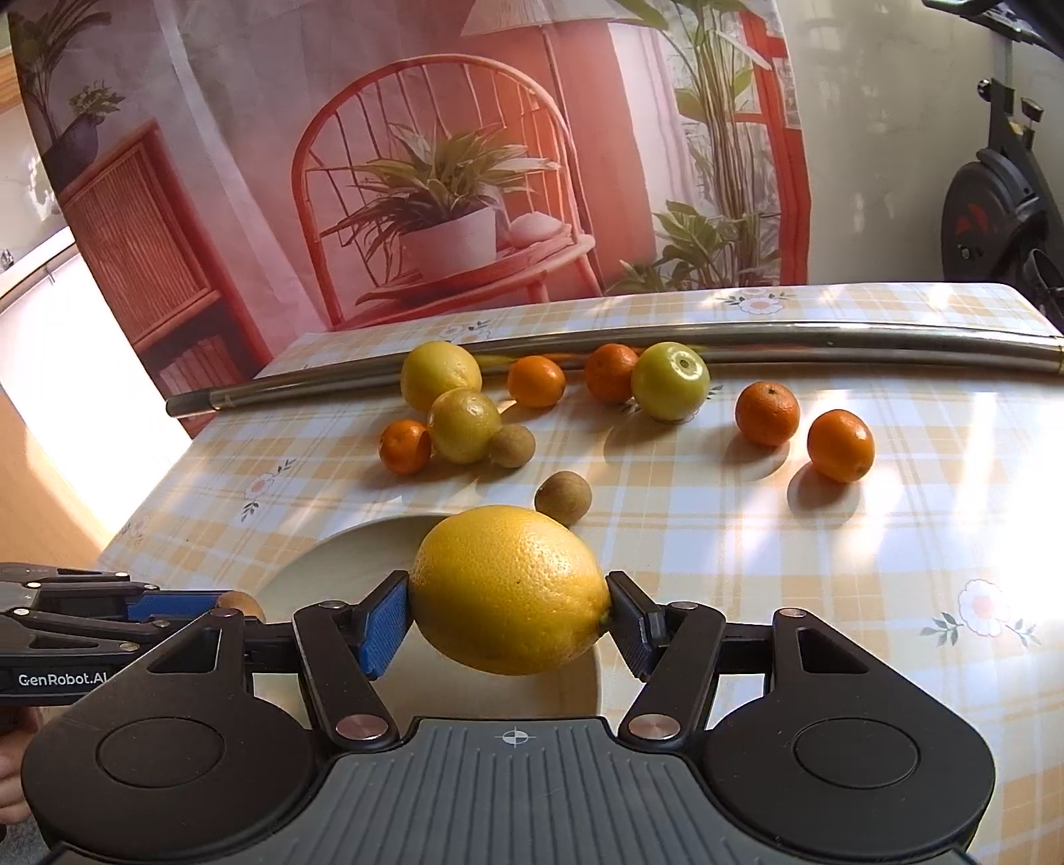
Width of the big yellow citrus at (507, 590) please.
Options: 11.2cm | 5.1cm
5.1cm
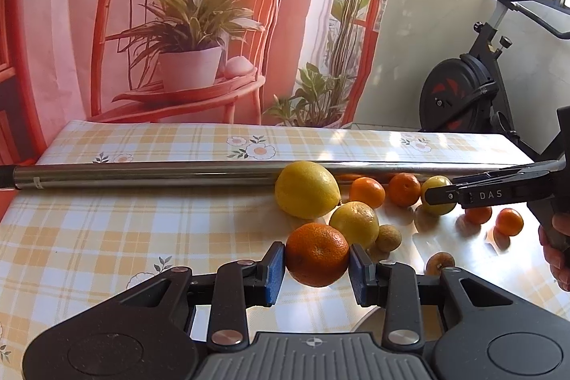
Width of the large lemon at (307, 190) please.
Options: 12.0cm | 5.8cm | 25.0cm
5.8cm
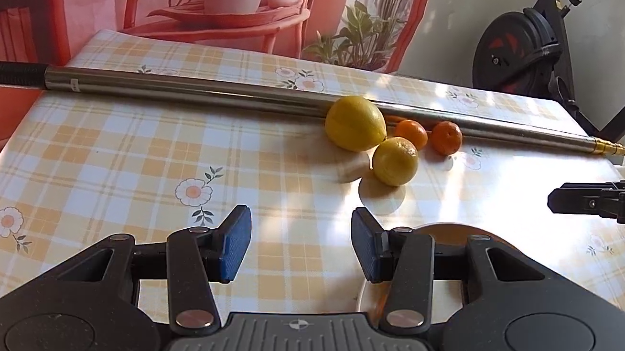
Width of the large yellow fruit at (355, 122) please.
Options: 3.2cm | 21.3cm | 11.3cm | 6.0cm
6.0cm
